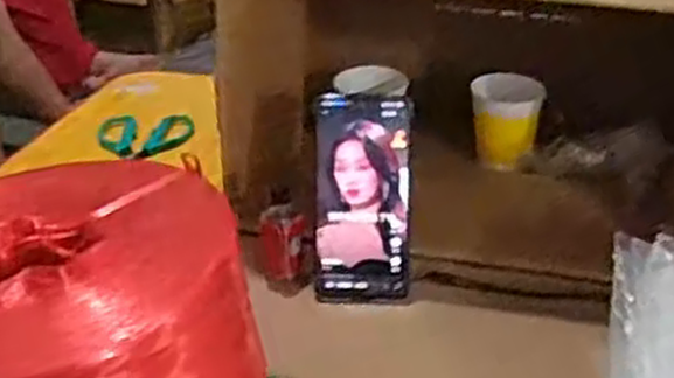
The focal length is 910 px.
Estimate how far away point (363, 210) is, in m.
0.715
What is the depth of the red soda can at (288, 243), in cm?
74.6
